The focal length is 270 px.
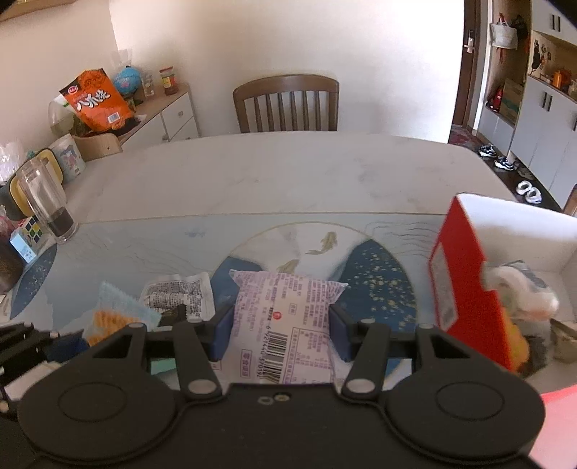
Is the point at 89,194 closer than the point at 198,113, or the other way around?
the point at 89,194

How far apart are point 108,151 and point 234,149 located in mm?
449

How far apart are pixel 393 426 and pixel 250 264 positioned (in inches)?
11.77

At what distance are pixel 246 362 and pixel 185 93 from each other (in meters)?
1.257

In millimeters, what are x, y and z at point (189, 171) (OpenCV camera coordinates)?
(-189, -151, 509)

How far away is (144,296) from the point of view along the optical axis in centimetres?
30.1

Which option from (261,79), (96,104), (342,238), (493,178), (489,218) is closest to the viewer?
(489,218)

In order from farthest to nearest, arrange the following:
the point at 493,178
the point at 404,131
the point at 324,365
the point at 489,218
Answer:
the point at 404,131, the point at 493,178, the point at 489,218, the point at 324,365

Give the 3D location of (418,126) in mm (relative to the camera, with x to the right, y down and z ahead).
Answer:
(665, -585, 1098)

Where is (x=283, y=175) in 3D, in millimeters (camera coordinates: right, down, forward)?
(3, -126, 465)

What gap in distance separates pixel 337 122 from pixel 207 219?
934mm

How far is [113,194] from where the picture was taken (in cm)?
49.4

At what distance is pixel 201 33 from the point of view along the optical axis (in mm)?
858

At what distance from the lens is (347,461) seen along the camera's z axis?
3.5cm

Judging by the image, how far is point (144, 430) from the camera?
3.8 centimetres

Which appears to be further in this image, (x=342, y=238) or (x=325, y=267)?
(x=342, y=238)

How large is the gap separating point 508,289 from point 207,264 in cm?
35.4

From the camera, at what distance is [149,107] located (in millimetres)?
902

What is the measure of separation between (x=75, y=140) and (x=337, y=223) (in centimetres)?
83.6

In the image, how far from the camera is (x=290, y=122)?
1130 mm

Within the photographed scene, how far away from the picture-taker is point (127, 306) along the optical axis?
15.9 cm

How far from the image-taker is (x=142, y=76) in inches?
38.22

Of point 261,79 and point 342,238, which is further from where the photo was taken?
point 261,79
